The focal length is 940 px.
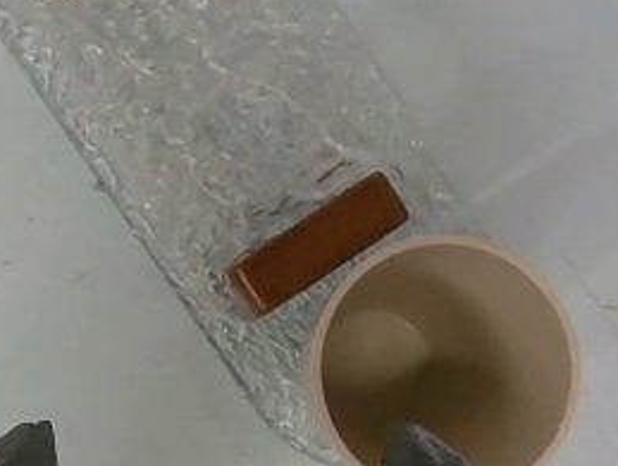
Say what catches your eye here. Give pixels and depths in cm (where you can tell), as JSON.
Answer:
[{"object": "clear tray", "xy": [194, 72]}, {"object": "tan paper cup", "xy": [442, 359], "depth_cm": 36.2}]

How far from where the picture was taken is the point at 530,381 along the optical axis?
29.5 cm

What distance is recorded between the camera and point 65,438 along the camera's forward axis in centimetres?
35.4

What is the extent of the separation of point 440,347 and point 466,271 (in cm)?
7.1

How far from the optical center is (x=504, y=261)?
279 millimetres

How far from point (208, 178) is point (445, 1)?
4.83 inches

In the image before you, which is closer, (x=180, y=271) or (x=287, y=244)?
(x=287, y=244)

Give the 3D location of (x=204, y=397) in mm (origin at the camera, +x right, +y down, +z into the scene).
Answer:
(-42, 65, 364)

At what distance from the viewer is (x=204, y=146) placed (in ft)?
1.228

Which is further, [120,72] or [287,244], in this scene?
[120,72]

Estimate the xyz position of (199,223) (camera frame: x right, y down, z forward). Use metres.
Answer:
(-0.044, -0.003, 0.370)

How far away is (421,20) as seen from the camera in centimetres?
39.8

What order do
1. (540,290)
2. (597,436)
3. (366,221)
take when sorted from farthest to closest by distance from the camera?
(597,436), (366,221), (540,290)

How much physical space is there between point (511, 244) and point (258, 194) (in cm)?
10.5

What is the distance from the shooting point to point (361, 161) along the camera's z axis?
38.3cm

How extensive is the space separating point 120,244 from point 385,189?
119 millimetres

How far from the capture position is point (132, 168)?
14.58 inches

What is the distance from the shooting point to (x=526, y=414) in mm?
291
